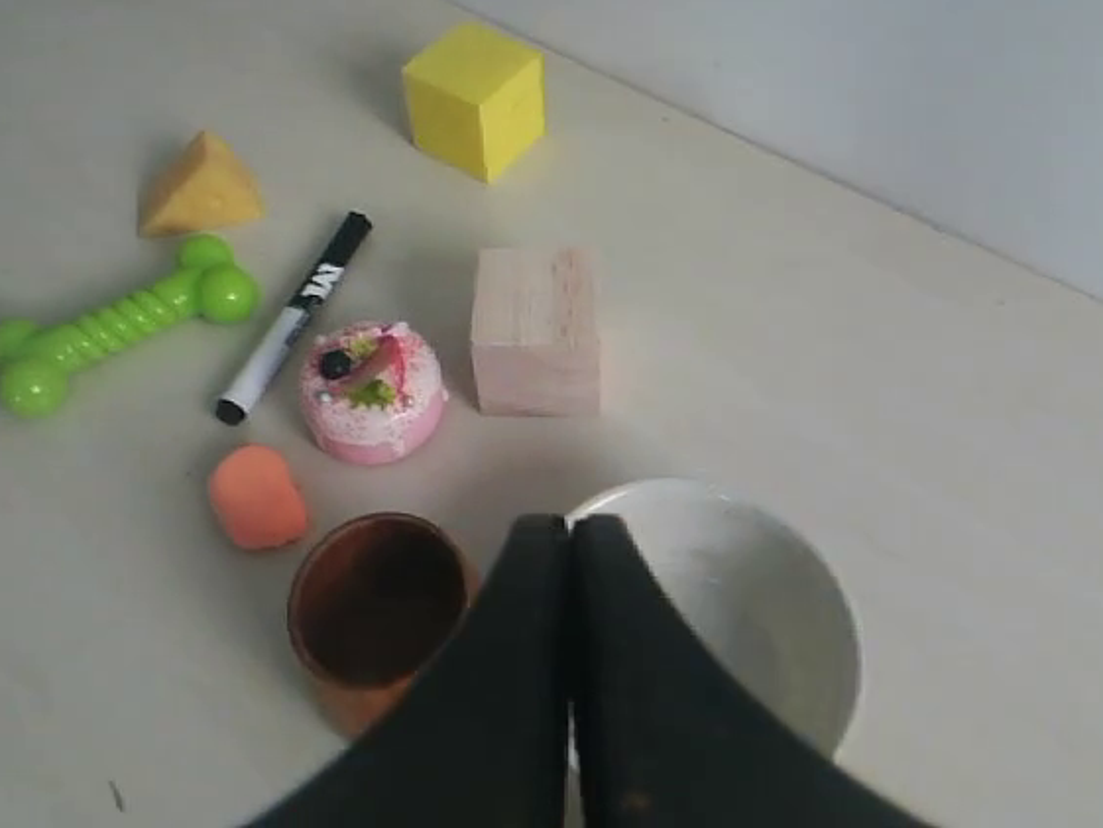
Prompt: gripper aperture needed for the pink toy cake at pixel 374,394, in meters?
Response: ~0.07 m

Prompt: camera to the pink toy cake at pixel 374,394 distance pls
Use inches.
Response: ~17 in

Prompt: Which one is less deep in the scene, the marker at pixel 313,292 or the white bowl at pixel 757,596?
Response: The white bowl

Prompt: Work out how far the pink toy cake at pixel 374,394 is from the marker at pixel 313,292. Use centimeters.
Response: ~11 cm

